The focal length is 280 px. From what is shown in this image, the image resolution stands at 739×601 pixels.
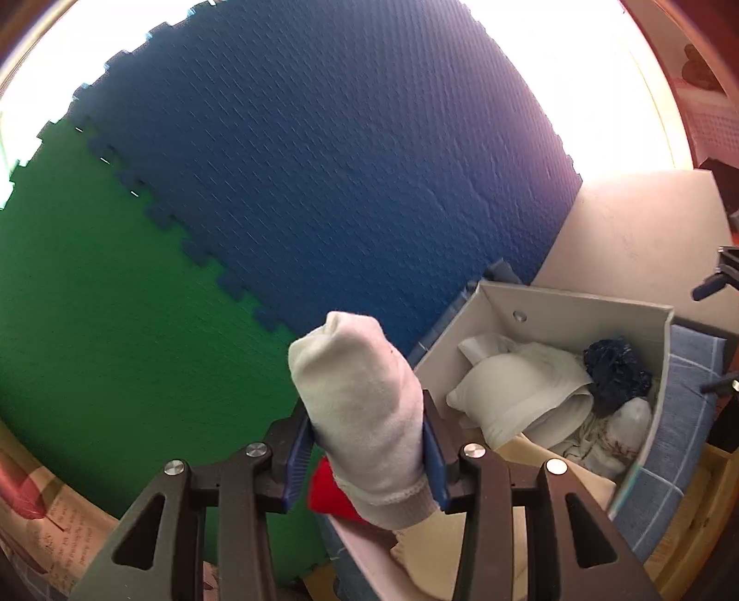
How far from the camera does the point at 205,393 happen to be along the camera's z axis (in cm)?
38.9

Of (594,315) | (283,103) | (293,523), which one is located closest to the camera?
(594,315)

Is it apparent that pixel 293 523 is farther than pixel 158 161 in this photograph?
Yes

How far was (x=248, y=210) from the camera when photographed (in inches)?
13.91

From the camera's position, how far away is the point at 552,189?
0.61m

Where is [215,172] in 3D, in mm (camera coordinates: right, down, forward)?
(-203, -198, 310)

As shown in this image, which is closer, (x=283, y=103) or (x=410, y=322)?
(x=283, y=103)

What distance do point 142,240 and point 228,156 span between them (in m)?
0.16

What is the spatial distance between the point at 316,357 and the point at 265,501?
0.157 ft

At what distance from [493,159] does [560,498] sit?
667 mm

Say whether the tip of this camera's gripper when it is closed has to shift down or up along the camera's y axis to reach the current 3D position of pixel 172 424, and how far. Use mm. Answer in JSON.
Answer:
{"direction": "down", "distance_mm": 141}

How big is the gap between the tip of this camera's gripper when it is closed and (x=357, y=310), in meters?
0.34

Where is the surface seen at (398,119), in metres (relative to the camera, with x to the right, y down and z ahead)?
(0.060, -0.354, 0.412)

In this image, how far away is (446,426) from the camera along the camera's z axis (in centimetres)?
9.0

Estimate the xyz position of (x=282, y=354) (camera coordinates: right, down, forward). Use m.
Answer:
(-0.129, 0.057, 0.432)

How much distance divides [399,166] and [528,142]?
438 mm

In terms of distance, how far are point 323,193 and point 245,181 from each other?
0.391 ft

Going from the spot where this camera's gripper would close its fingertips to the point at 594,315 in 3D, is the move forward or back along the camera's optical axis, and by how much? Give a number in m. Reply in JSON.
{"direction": "forward", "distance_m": 0.095}

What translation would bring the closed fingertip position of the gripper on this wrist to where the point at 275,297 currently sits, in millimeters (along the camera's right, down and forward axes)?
(-134, -67, 279)

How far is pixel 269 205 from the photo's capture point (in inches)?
14.37

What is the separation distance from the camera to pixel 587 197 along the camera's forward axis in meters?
0.49

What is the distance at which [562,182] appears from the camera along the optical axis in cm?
62.4

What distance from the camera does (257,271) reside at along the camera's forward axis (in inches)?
15.22

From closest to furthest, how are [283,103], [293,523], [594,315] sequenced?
1. [594,315]
2. [283,103]
3. [293,523]

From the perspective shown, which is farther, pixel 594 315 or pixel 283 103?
pixel 283 103

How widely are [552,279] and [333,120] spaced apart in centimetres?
46.6

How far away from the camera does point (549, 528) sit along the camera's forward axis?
44mm
